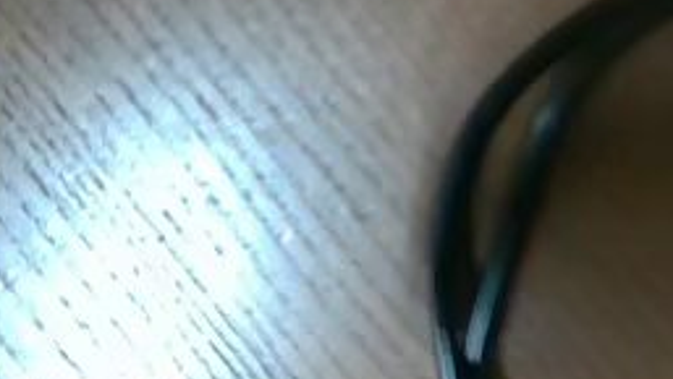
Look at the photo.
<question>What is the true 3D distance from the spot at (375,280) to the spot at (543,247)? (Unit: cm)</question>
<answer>2.9 centimetres</answer>
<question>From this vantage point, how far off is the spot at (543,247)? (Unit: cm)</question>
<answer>13.9 centimetres</answer>
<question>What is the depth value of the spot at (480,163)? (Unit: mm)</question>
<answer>138 millimetres</answer>
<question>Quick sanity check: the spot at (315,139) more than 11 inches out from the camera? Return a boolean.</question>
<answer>False</answer>
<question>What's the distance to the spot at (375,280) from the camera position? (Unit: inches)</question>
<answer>5.7 inches</answer>
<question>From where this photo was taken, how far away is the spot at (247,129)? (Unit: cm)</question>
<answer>14.4 centimetres</answer>
